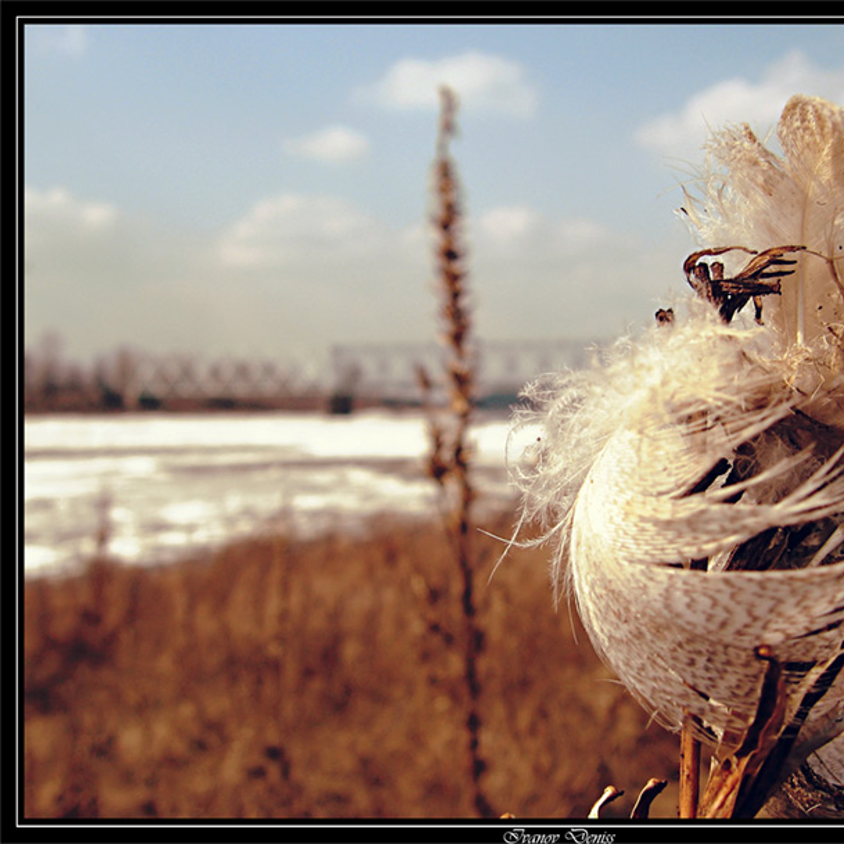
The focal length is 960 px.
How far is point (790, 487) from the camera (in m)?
0.33
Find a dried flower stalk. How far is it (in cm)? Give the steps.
Position in the image: (456, 431)
Edges: (445, 88), (478, 814)
Apparent span = sqrt((478 - 445)**2 + (814 - 88)**2) = 727 px
Actual span ~ 50.0 cm
Distance from the camera = focal length * actual span / apparent span = 960 * 50.0 / 727 = 66.0 cm
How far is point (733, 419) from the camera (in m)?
0.32
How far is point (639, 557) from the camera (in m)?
0.32
